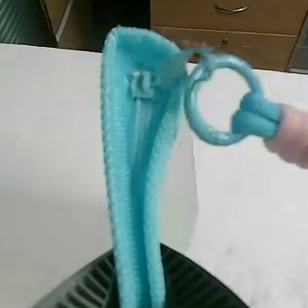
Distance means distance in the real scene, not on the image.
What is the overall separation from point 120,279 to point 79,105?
32.6cm

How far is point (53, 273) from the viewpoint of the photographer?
13.17 inches

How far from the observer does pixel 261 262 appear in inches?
13.73

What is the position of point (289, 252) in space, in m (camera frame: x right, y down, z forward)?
(0.124, 0.090, 0.355)

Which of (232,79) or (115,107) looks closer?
(115,107)

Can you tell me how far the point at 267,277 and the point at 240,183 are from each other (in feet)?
0.296

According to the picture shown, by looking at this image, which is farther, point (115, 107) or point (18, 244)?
point (18, 244)

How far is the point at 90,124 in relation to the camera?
1.322ft

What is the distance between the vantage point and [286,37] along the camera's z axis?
3.948ft

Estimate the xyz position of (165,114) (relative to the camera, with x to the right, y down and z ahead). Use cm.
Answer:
(0.4, -1.3, 12.5)

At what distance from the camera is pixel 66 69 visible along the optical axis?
0.431m

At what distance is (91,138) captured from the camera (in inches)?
15.59

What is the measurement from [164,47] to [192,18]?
3.622ft

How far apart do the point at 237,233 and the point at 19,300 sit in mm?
200

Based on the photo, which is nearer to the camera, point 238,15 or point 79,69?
point 79,69

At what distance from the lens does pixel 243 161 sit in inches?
15.46

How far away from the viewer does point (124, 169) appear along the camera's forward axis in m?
0.116
